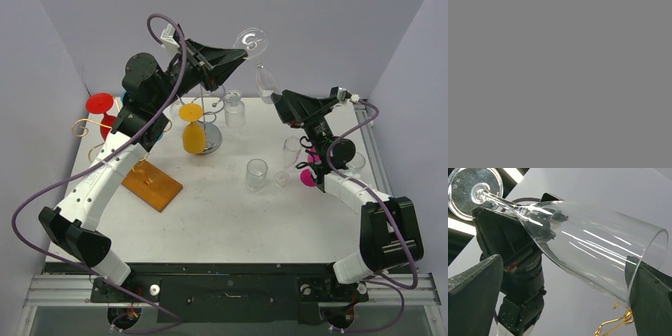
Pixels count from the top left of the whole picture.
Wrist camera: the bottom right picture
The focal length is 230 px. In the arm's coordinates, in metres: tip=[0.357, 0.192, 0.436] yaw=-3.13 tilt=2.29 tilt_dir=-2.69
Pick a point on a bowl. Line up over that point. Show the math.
Bowl: pixel (589, 242)
Going straight down, the gripper lands at: (573, 266)
Error right in the picture ~ 0.017 m
Error up in the picture ~ -0.008 m (measured parallel to the ground, though from here the point appears above the landing spot)
Picture right, in the arm's axes = (cos(yaw), sin(yaw)) = (cos(-3.13), sin(-3.13)) = (-1.000, -0.012)
Picture up, in the arm's axes = (-sin(yaw), cos(yaw)) = (0.012, -1.000)
Move = error right * picture right + error up * picture up = 0.017 * (-1.000, -0.012) + (-0.008) * (0.012, -1.000) = (-0.017, 0.008) m
Goal = tip + move = (0.357, 0.192) + (-0.017, 0.008) = (0.340, 0.200) m
Distance to move = sqrt((-0.017)**2 + 0.008**2) = 0.019 m
Lined up before moving (within 0.02 m)? 0.019 < 0.02, so yes
